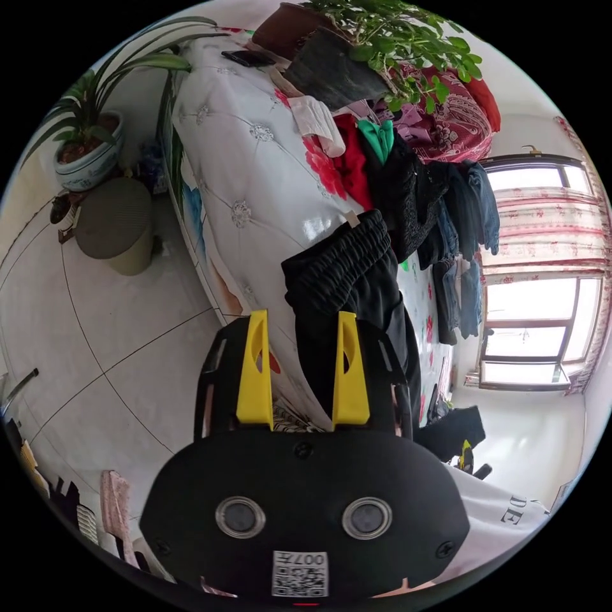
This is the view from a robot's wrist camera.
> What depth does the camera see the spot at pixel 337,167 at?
31 cm.
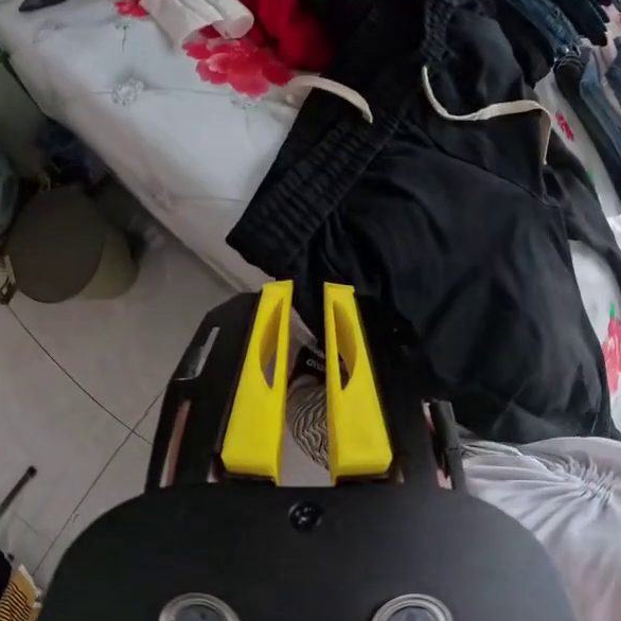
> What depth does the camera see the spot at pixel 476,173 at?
26 cm.
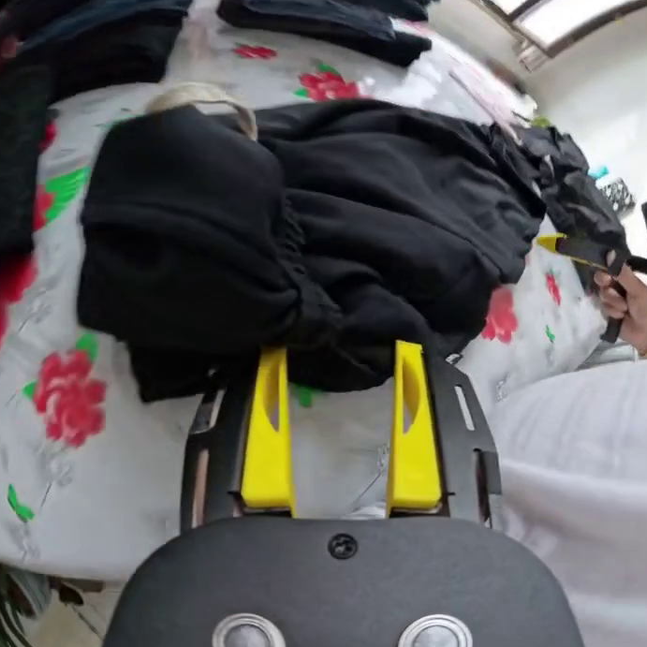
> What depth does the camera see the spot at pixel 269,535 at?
4 cm.
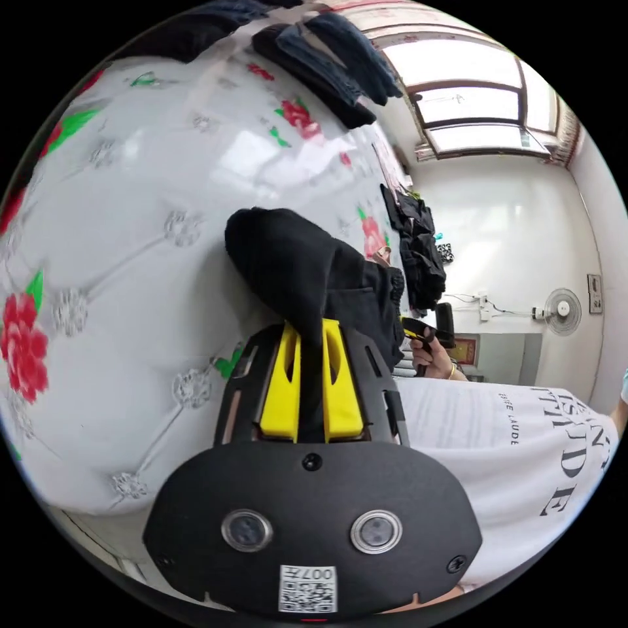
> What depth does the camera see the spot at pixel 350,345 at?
10 cm.
